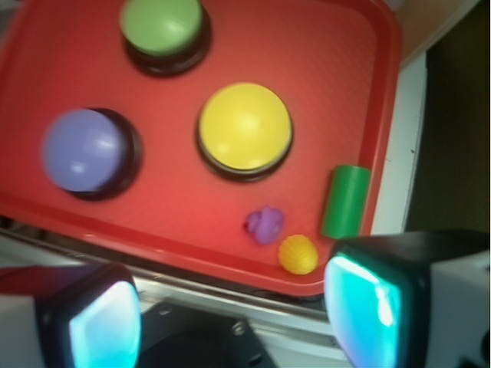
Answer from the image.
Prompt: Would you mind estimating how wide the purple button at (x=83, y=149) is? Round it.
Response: about 8 centimetres

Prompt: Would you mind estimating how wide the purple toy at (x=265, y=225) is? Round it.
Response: about 3 centimetres

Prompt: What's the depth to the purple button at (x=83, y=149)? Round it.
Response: about 20 centimetres

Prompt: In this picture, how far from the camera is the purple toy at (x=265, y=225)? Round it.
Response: about 20 centimetres

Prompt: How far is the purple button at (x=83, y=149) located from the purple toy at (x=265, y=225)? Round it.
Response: about 16 centimetres

